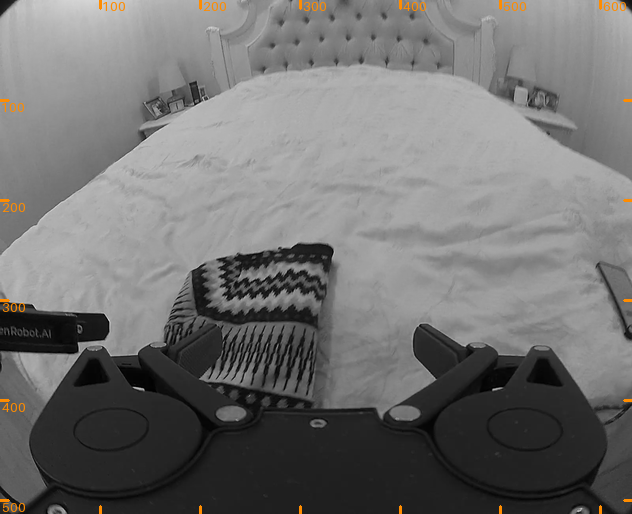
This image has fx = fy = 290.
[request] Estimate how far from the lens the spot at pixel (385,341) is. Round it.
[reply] 0.4 metres
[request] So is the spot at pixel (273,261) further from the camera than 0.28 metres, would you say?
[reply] yes
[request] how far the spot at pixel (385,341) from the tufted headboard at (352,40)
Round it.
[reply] 1.7 metres
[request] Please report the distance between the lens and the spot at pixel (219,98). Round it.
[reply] 1.4 metres
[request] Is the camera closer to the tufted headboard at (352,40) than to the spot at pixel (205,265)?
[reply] no
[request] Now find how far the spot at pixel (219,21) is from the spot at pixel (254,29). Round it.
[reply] 0.3 metres
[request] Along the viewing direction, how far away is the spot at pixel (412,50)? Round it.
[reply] 1.3 metres
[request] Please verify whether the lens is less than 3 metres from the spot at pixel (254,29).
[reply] yes
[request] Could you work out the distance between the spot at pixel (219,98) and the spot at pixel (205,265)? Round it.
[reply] 1.3 metres
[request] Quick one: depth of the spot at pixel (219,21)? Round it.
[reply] 1.4 metres
